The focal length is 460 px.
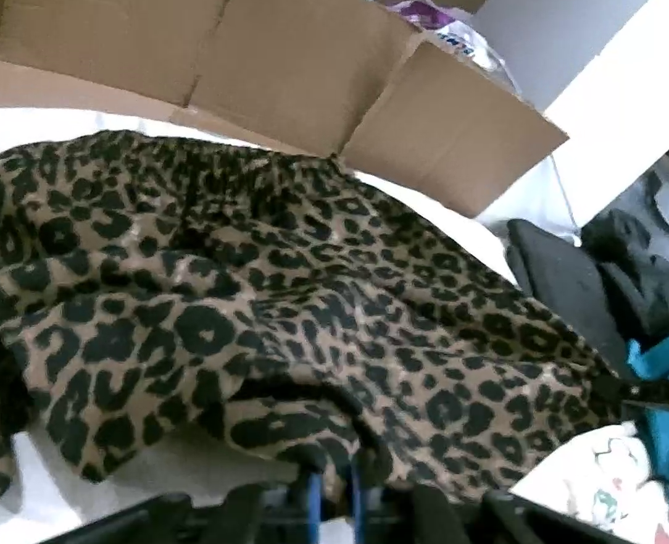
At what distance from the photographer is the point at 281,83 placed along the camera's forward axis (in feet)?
1.76

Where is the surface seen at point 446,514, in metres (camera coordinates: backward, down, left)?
(-0.081, 0.048, -0.023)

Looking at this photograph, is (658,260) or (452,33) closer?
(452,33)

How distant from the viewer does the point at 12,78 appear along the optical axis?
1.411 ft

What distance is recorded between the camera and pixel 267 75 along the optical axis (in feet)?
1.73

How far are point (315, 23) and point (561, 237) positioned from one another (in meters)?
0.55

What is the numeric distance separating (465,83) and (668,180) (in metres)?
0.70

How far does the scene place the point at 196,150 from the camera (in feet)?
1.25

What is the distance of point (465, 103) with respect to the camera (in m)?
0.54

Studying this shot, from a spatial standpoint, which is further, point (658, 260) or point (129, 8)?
point (658, 260)

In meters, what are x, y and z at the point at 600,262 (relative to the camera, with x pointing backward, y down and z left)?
(-0.756, -0.036, -0.489)

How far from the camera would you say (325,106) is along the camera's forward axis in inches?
22.08

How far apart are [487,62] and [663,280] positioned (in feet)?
1.82

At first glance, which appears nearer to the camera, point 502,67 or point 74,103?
point 74,103

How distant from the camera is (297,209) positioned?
408 mm

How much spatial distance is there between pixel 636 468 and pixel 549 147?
0.46m

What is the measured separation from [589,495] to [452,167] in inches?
17.91

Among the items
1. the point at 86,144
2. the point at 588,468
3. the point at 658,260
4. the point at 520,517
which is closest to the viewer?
the point at 520,517

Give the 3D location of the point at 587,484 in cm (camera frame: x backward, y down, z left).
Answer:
(-41.9, 22.5, -28.6)

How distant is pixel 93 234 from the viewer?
0.27 m

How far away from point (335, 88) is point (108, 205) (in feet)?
1.10

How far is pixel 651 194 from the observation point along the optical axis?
0.87m

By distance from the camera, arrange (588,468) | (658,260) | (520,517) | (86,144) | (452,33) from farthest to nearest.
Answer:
(658,260) > (452,33) > (588,468) > (86,144) > (520,517)
